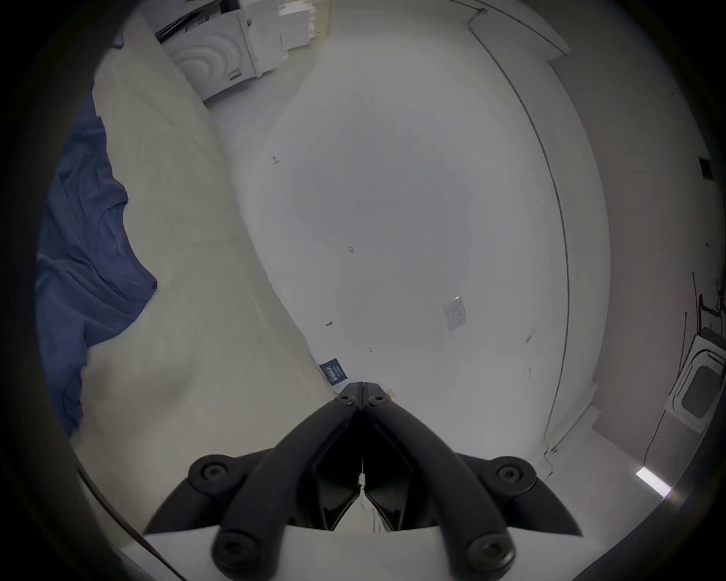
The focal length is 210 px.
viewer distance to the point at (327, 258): 1139mm
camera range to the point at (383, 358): 1344mm
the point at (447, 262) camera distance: 1308mm
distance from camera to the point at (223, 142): 851mm
